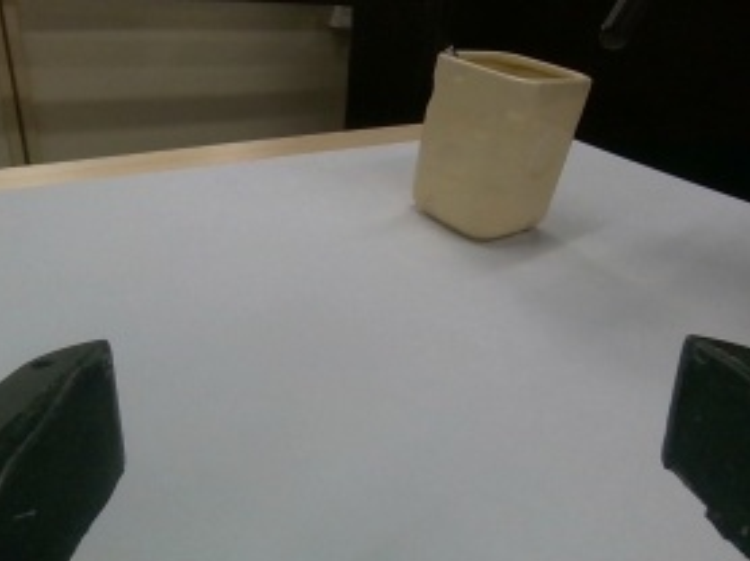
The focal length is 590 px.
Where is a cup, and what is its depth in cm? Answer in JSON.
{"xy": [508, 101], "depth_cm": 35.1}
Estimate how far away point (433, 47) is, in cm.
121.5
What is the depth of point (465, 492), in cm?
22.0
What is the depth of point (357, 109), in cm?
147.1
